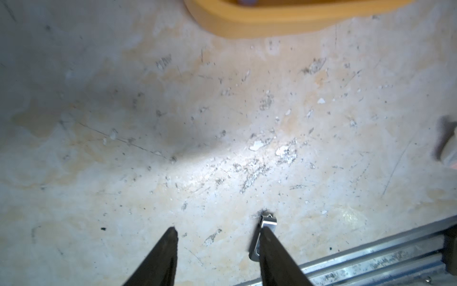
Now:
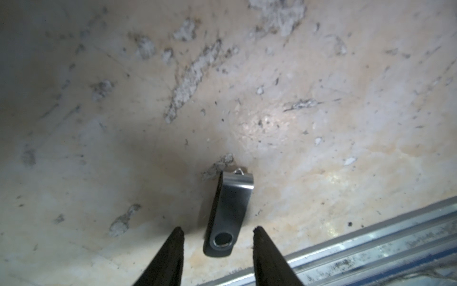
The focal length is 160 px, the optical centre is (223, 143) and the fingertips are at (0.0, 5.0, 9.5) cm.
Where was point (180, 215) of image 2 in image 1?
[239, 236]
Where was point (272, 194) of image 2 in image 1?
[285, 228]
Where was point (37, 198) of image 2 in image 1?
[180, 224]
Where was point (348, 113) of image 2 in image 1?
[319, 190]
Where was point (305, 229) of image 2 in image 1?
[304, 250]
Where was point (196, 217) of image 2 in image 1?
[246, 238]
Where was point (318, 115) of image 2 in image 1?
[305, 191]
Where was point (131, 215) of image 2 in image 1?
[216, 234]
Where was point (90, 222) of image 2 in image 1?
[197, 237]
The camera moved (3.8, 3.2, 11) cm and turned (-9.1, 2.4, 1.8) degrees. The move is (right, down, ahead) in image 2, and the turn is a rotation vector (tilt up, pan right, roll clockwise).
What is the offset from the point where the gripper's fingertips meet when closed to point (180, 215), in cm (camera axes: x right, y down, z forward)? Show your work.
Match in image 1: (239, 236)
Lens distortion: small
Without the rotation = (239, 236) rotated by (9.1, -2.4, -1.8) degrees = (234, 204)
Parallax in x = 234 - 180 = 54 px
Pixels from centre = 234 - 223 = 11 px
Depth = (focal length * move right - pixels from centre * move ahead) / parallax = (160 * 3.8 - 11 * 11) / 54 = (608 - 121) / 54 = 487 / 54 = 9.0 cm
Right of the camera: about -2.4 cm
Down from the camera: about 3.8 cm
Offset = (right, down, depth) - fingertips = (-2.4, 3.8, 9.0) - (0.0, 5.0, 9.5) = (-2.4, -1.2, -0.5) cm
Is that point where the fingertips would close? maybe
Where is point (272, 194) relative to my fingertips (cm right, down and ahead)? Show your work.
Match in image 1: (285, 228)
Lens distortion: small
Without the rotation = (285, 228) rotated by (9.1, -2.4, -1.8) degrees = (276, 195)
Parallax in x = 276 - 272 = 4 px, too small to triangulate
Depth: about 9.7 cm
Right of the camera: about 3.0 cm
Down from the camera: about 2.9 cm
Offset = (right, down, depth) - fingertips = (3.0, 2.9, 9.7) - (0.0, 5.0, 9.5) = (3.0, -2.1, 0.2) cm
Is that point where the fingertips would close? maybe
